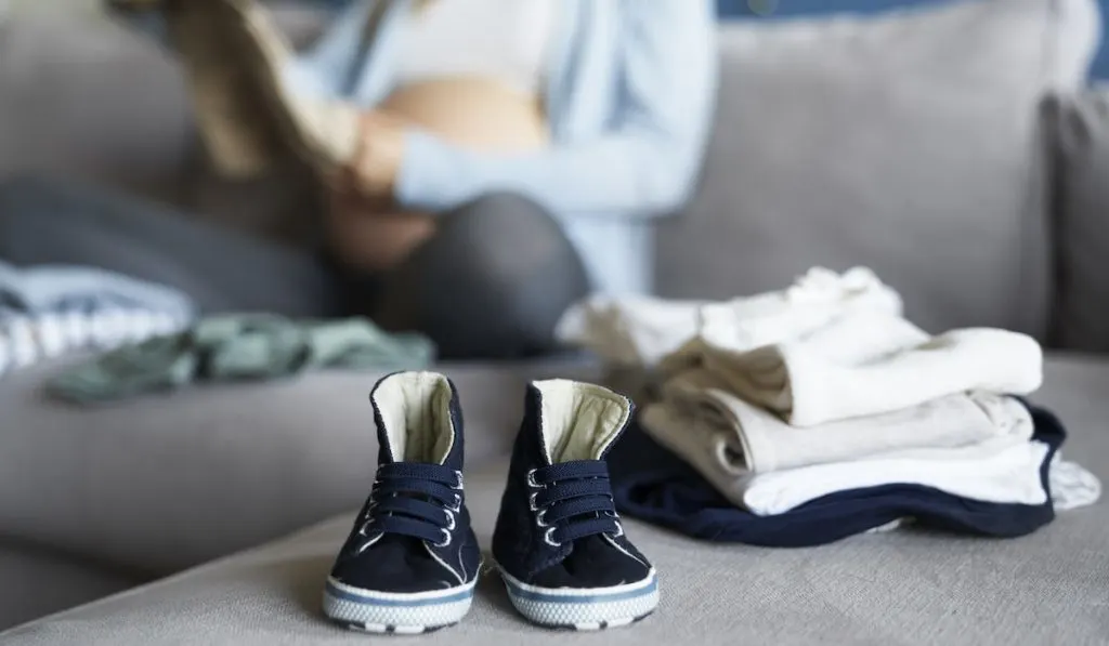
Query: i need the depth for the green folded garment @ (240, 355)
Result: 34.6 in
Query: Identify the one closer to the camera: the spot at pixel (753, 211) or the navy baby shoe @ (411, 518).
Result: The navy baby shoe @ (411, 518)
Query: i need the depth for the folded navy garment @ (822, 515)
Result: 26.5 in
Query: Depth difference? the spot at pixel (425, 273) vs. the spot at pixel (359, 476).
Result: 5.9 in
